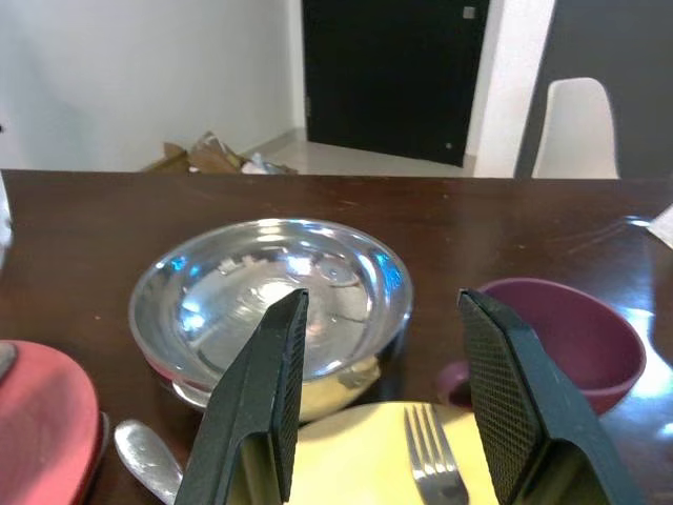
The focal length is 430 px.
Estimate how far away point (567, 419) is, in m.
0.066
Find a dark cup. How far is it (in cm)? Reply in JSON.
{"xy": [590, 341], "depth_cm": 27.5}
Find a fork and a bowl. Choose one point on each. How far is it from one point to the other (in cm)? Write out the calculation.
Fork: pixel (440, 484), depth ≈ 22.4 cm
Bowl: pixel (200, 302), depth ≈ 29.0 cm
Offset across the image ≈ 17.2 cm
Depth offset = 29.0 − 22.4 = 6.6 cm
Total distance = √(offset across the image² + depth offset²) = √(17.2² + 6.6²) = 18.4 cm
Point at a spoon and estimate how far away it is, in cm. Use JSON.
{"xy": [145, 455], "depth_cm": 21.3}
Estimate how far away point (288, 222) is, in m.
0.344
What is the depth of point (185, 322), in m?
0.274
